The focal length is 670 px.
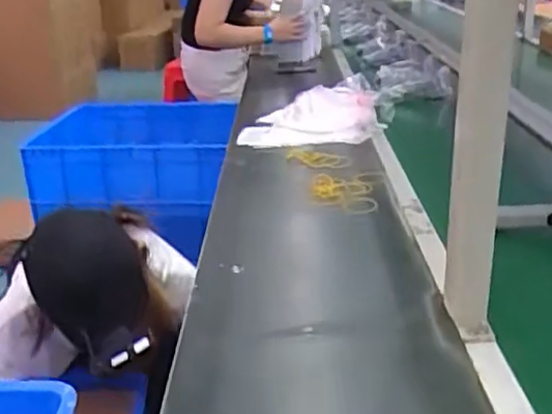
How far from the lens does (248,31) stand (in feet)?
7.058

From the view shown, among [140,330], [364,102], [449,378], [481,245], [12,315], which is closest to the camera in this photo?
[449,378]

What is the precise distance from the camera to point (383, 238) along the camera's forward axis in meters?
1.024

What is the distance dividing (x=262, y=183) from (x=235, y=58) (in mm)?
938

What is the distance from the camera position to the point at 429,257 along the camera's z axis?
0.989 m

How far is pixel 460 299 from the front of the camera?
74.6cm

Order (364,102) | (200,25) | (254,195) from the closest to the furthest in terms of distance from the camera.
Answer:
1. (254,195)
2. (364,102)
3. (200,25)

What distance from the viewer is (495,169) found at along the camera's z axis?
0.711 m

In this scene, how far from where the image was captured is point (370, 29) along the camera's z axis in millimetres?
2585

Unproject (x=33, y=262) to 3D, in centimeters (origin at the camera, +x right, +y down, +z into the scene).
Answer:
(-38.1, 8.7, 104.7)

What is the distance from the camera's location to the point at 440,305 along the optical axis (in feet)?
2.542

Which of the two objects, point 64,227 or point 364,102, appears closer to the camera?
point 64,227

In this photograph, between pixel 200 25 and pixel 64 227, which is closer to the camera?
pixel 64 227

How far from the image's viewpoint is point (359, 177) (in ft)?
3.812

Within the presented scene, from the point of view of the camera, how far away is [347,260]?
1.034 m

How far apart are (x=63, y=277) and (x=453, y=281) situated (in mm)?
608

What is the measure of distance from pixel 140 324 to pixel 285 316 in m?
0.291

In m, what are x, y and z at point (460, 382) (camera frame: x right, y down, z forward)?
(0.168, 0.160, 0.617)

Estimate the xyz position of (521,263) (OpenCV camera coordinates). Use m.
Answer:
(0.327, 0.075, 0.903)

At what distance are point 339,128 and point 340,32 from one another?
1.455 meters

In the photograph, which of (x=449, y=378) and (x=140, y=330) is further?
(x=140, y=330)

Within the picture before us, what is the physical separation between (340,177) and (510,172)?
0.420 metres

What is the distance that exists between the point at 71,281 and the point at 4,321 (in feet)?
0.649
